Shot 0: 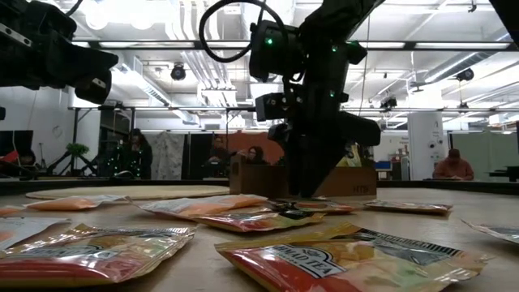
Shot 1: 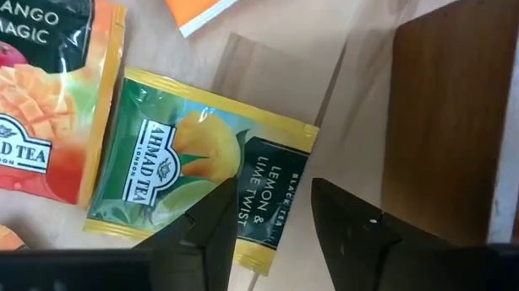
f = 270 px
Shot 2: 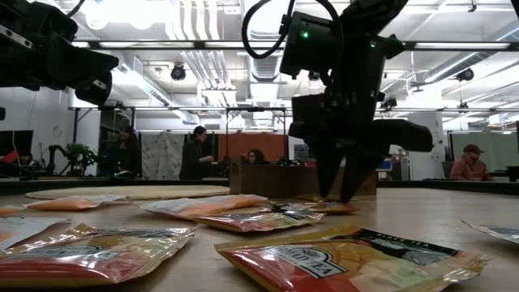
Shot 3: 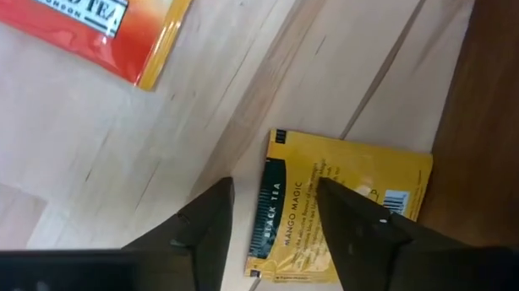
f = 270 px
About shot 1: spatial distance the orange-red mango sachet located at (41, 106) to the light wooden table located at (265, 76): 8 centimeters
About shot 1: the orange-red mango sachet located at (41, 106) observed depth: 10 centimeters
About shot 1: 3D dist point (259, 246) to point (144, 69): 8 centimeters
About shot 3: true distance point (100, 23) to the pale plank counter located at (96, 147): 4 centimeters
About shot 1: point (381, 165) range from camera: 12 centimeters
